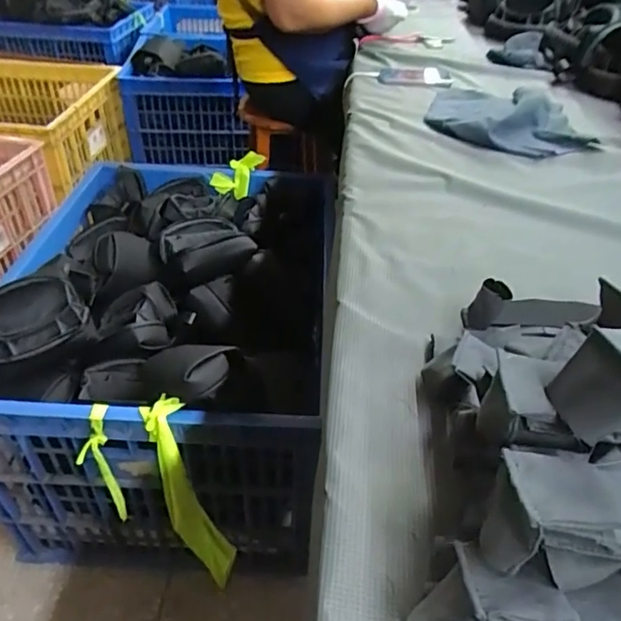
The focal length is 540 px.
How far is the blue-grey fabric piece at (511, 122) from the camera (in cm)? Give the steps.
Edges: (430, 103), (600, 142)
Actual size ≈ 29.1 cm
Apparent size = √((600 - 430)² + (142 - 103)²) = 174 px
Distance from the camera = focal length · actual size / apparent size = 540 · 29.1 / 174 = 90.3 cm
